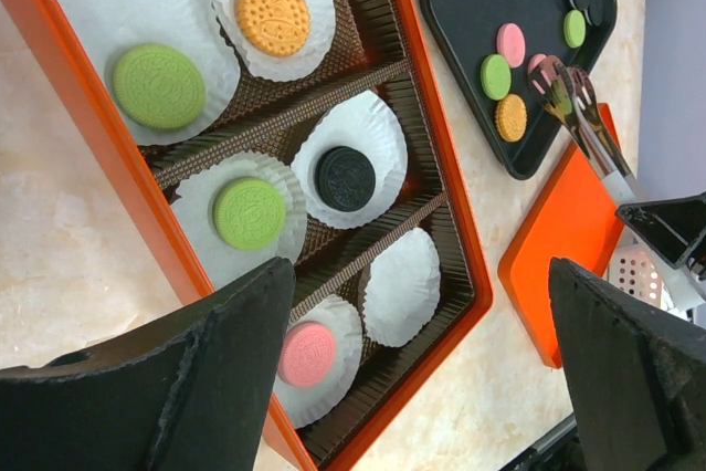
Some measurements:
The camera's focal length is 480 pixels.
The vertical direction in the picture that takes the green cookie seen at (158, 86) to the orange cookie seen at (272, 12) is up.
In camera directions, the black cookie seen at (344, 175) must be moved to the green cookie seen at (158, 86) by 8 cm left, 4 cm up and 9 cm back.
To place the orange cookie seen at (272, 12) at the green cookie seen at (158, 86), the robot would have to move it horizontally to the left in the image.
